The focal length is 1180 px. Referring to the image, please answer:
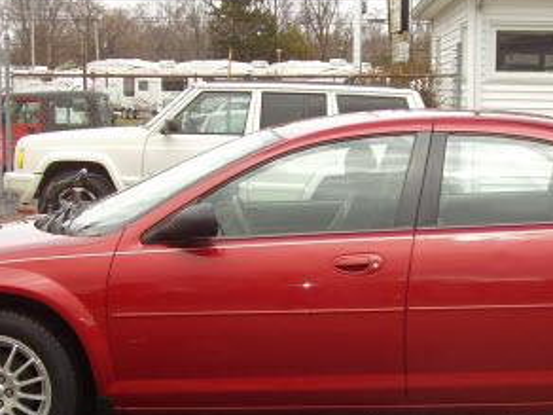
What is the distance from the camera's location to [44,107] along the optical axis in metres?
21.7

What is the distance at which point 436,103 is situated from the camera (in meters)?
19.5

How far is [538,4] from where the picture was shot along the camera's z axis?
57.7ft

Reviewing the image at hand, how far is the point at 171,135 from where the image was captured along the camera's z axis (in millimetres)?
13089

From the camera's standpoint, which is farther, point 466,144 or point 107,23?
point 107,23

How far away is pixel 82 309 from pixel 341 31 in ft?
236

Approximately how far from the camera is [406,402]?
5.16 m

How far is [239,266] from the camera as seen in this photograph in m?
5.13

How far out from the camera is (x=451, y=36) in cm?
1952

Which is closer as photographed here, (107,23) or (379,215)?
(379,215)

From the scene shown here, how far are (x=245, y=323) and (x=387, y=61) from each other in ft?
103

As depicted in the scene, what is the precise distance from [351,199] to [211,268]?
70 centimetres

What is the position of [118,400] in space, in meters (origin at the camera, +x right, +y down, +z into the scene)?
(-0.69, 0.85, 5.22)

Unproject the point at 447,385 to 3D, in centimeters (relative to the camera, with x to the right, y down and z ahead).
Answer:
(75, 78, 513)

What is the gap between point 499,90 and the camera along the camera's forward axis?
1765 cm

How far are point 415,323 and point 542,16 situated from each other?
13.4 metres

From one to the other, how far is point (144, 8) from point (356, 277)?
69.5m

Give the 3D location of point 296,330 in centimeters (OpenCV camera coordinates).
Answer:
(9, 53, 509)

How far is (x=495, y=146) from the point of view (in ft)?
17.6

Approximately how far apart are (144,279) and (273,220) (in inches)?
24.7
